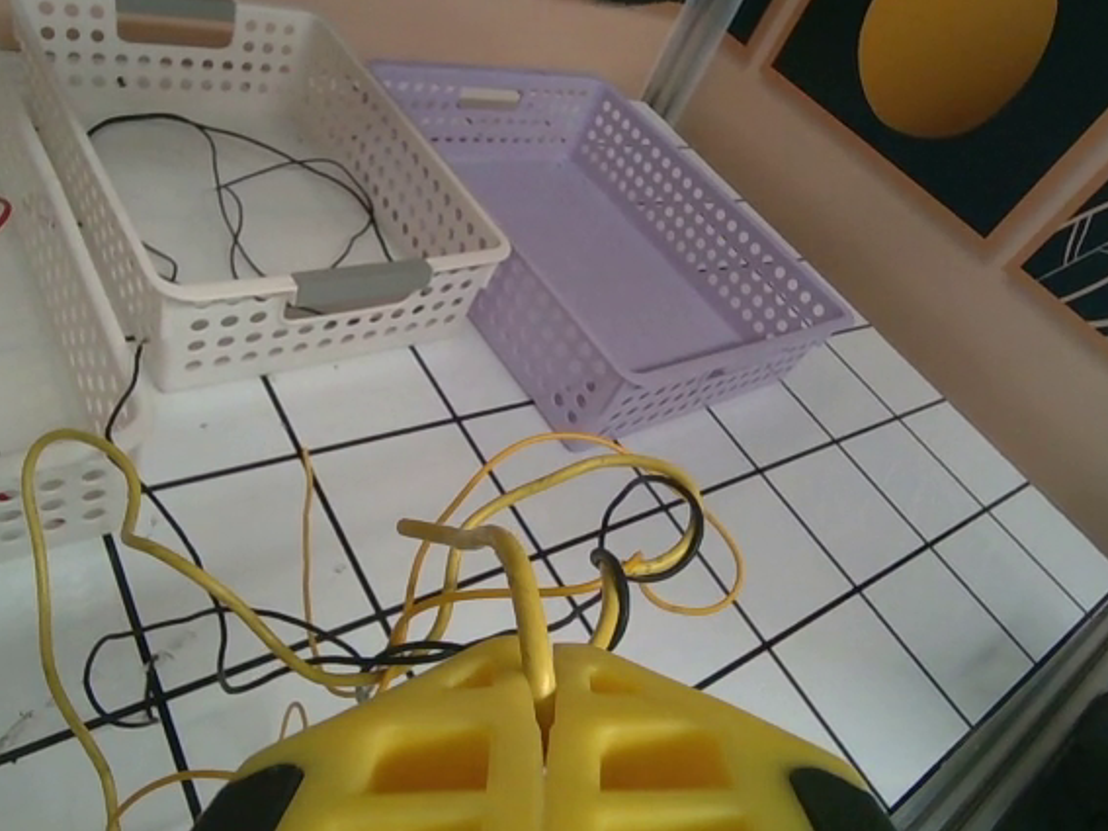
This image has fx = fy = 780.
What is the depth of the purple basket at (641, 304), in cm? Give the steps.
Real size ~ 35.1 cm
Opposite edges: (396, 62), (730, 396)
Apparent size = sqrt((730 - 396)**2 + (396 - 62)**2) = 472 px
Depth = focal length * real size / apparent size = 780 * 35.1 / 472 = 58.0 cm
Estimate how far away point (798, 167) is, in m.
0.865
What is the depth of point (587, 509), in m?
0.462
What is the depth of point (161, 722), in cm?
30.3
